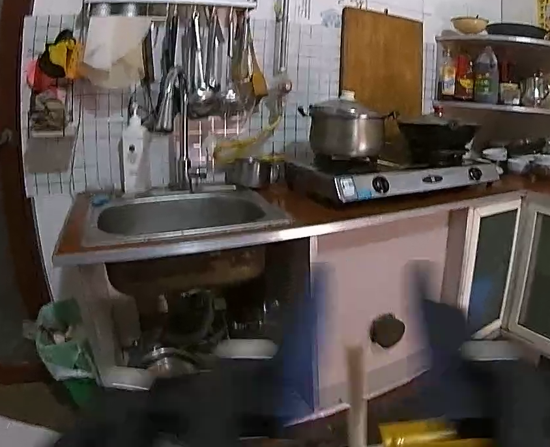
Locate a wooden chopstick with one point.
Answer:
(359, 446)

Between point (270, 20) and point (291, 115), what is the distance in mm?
365

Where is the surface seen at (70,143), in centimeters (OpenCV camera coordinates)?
(-70.1, -23.7, 121.0)

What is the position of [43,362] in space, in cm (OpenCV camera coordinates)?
(-69.3, 41.2, 98.3)

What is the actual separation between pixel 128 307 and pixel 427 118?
51.03 inches

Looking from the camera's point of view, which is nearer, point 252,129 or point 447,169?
point 447,169

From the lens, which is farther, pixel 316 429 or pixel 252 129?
pixel 252 129

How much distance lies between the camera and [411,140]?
136.6 cm

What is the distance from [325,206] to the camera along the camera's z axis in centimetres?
110.6

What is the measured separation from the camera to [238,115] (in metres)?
1.366

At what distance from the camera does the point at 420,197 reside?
45.86 inches

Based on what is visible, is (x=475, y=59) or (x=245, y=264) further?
(x=475, y=59)

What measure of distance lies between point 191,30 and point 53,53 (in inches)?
18.21

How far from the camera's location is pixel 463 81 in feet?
5.373

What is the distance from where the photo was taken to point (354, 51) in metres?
1.477

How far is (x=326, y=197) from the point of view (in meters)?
1.124

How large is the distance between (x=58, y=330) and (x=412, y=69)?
1.741 metres

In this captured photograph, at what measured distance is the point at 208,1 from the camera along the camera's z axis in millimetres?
1167
